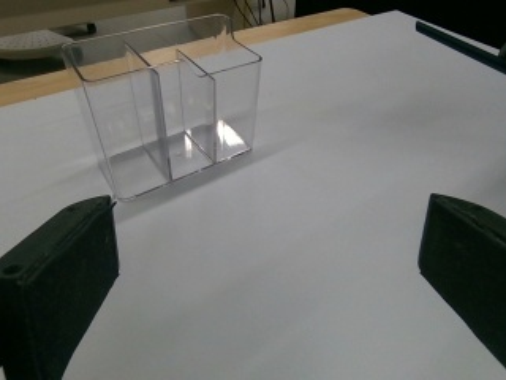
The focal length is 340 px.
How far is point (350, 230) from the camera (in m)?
0.251
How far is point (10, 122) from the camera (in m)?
0.333
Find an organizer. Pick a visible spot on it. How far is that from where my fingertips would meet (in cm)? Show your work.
Where the fingertips would meet: pixel (262, 212), depth ~ 11.4 cm
Organizer: pixel (168, 75), depth ~ 21.6 cm
Ahead = object depth - fingertip depth = 21.6 - 11.4 = 10.2 cm
Right of the fingertips ~ -5.0 cm
Down from the fingertips ~ -8.0 cm
Straight-line distance = sqrt(ahead**2 + right**2 + down**2) = sqrt(10.2**2 + (-5.0)**2 + (-8.0)**2) = 13.9 cm
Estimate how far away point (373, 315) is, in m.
0.206
